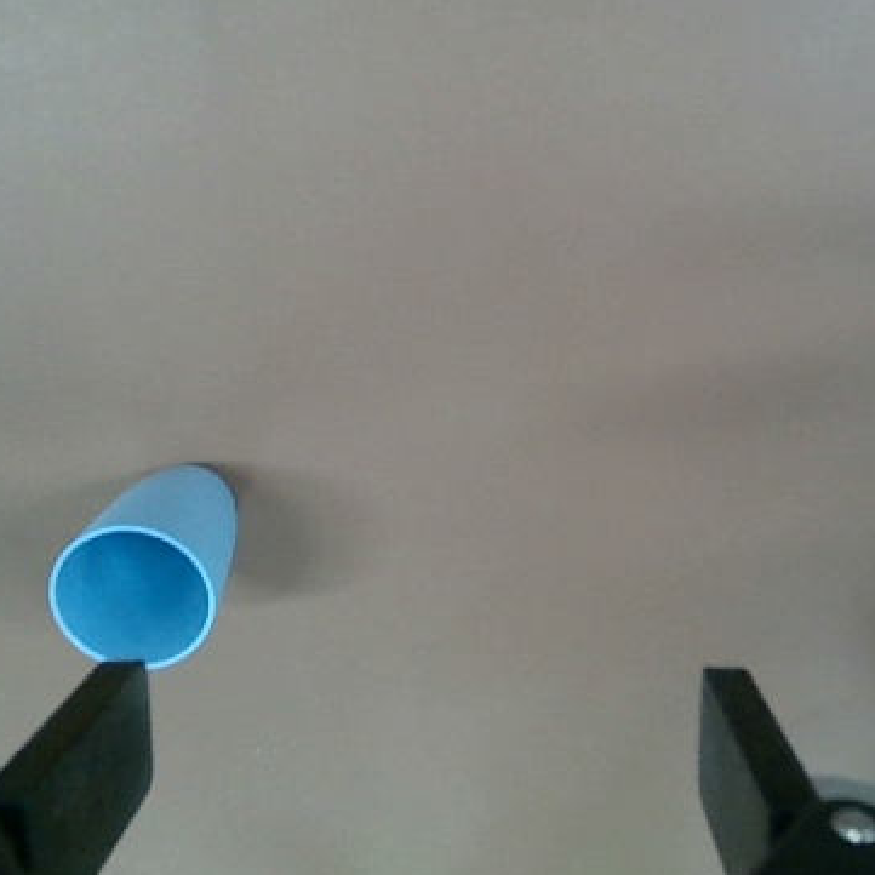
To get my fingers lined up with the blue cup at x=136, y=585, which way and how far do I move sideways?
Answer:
180 millimetres left
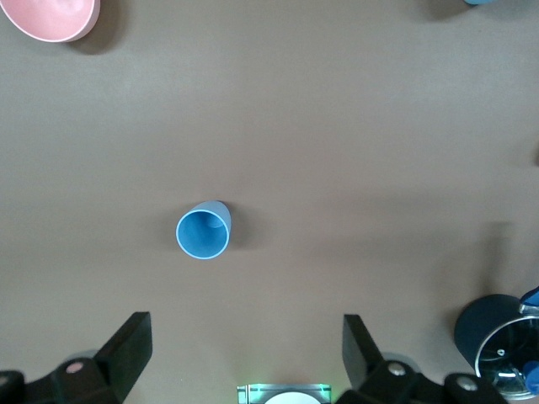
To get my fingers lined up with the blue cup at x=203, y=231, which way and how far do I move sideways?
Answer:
102 millimetres left
